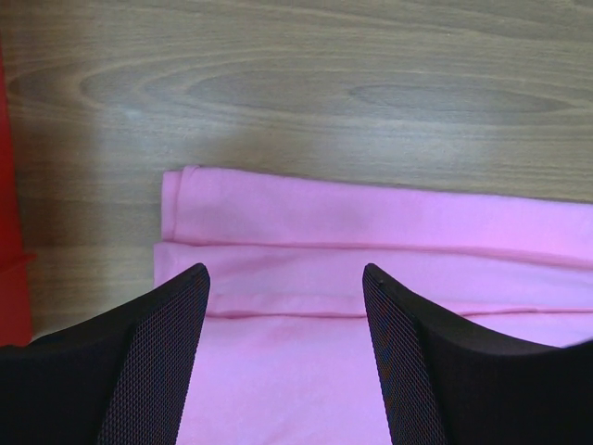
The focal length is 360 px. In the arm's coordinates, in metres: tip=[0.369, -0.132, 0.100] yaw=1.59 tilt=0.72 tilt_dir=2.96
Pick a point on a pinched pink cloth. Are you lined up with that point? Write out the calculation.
Pinched pink cloth: at (284, 370)
Where the gripper would land if it went straight down: (267, 235)
Gap right in the picture ≈ 0.010 m
Gap up in the picture ≈ -0.094 m
Picture right, in the arm's axes = (cos(yaw), sin(yaw)) = (cos(1.59), sin(1.59)) = (-0.019, 1.000)
Picture up, in the arm's axes = (-sin(yaw), cos(yaw)) = (-1.000, -0.019)
Move = gap right * picture right + gap up * picture up = 0.010 * (-0.019, 1.000) + (-0.094) * (-1.000, -0.019) = (0.094, 0.012) m
New position = tip + move = (0.369, -0.132) + (0.094, 0.012) = (0.463, -0.120) m
Length of the move = sqrt(0.094^2 + 0.012^2) = 0.095 m
Lined up (within 0.02 m)? 0.095 >= 0.02, so no
